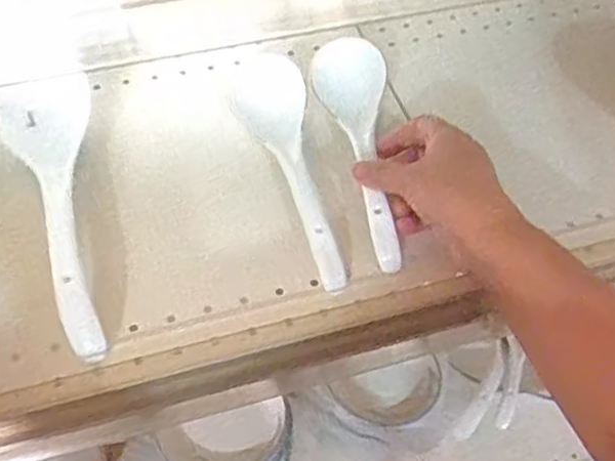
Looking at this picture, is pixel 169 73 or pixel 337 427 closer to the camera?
pixel 169 73

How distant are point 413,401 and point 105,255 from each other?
1.367ft

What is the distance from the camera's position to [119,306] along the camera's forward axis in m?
0.491

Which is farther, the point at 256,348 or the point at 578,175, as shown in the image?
the point at 578,175

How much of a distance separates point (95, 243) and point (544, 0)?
1.729ft

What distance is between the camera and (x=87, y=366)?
461mm

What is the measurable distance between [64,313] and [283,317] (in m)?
0.141

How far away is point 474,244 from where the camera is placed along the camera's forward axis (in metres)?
0.433

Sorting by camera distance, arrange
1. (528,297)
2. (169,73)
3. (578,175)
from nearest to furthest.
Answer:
1. (528,297)
2. (578,175)
3. (169,73)

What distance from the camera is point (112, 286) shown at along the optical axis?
19.73 inches

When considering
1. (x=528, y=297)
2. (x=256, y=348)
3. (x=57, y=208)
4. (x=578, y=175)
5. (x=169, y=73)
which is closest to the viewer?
(x=528, y=297)

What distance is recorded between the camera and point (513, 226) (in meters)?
0.428

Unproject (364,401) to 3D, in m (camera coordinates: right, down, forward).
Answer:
(0.063, 0.188, 0.779)

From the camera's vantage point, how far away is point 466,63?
647 mm

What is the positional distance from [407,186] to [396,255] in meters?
0.053

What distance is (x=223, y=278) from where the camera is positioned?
505 millimetres

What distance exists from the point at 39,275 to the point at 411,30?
0.414m

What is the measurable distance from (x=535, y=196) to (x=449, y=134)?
0.400ft

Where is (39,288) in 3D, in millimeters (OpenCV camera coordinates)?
(-182, 39, 491)

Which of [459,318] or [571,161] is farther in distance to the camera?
[571,161]

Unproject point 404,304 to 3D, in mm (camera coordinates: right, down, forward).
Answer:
(66, 50, 478)

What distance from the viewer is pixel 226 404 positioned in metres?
0.732

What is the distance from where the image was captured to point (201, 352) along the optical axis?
0.460m
